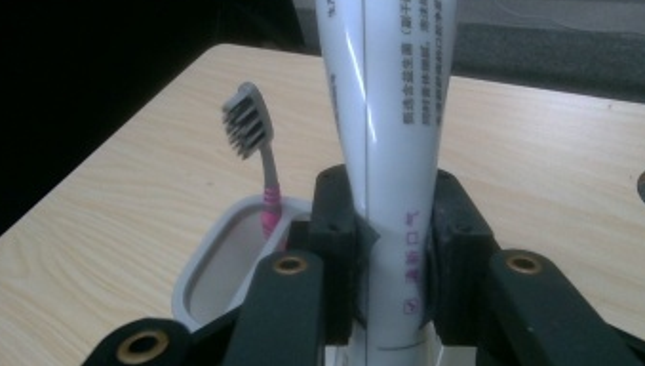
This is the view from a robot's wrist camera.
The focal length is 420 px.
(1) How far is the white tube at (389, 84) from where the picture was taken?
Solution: Estimated at 8.1 cm.
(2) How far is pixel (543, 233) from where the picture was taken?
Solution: Estimated at 28.2 cm.
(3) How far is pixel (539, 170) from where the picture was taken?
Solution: Estimated at 31.4 cm.
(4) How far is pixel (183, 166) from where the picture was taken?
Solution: Estimated at 43.4 cm.
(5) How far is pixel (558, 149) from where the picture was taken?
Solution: Estimated at 32.0 cm.
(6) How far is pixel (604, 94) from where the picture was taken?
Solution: Estimated at 115.1 cm.
